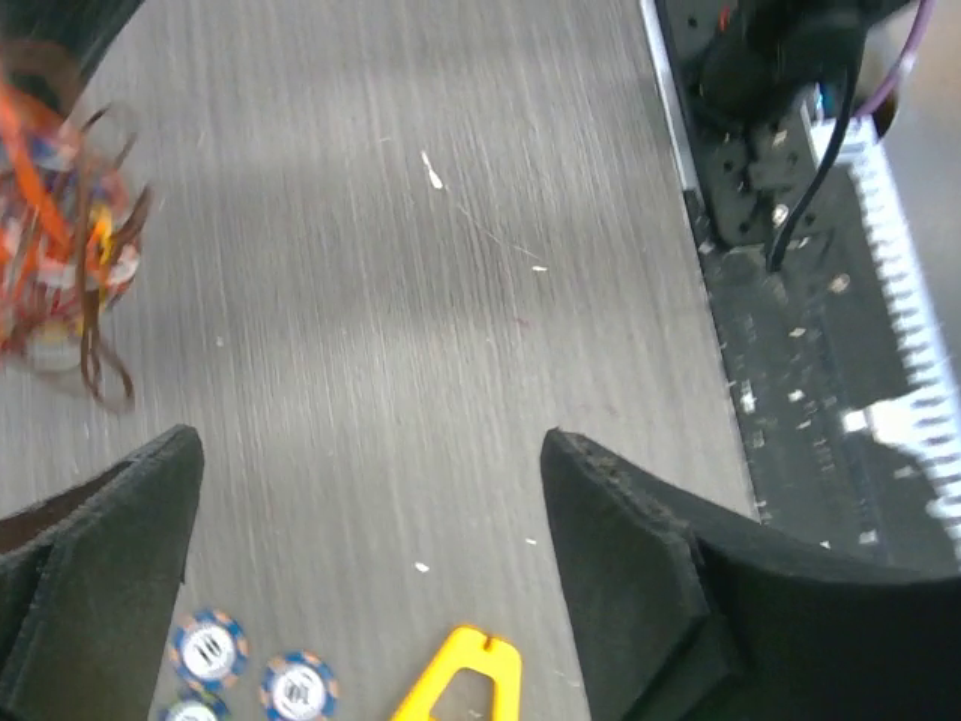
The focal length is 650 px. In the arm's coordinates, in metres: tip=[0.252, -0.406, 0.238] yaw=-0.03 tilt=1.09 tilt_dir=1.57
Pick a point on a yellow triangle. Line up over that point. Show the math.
Yellow triangle: at (475, 652)
Where the gripper would land: (400, 480)
Error right in the image ≈ 0.039 m
Error up in the image ≈ -0.089 m
Image right, in the arm's axes = (cos(yaw), sin(yaw)) = (cos(-0.03), sin(-0.03)) = (1.000, -0.030)
Image up, in the arm's axes = (-sin(yaw), cos(yaw)) = (0.030, 1.000)
Move = error right * image right + error up * image up = 0.039 * (1.000, -0.030) + (-0.089) * (0.030, 1.000) = (0.036, -0.090) m
Goal = tip + move = (0.252, -0.406) + (0.036, -0.090) = (0.288, -0.496) m
Distance to move = sqrt(0.036^2 + (-0.090)^2) = 0.097 m
Lined up to begin with (within 0.02 m)? 0.097 >= 0.02, so no
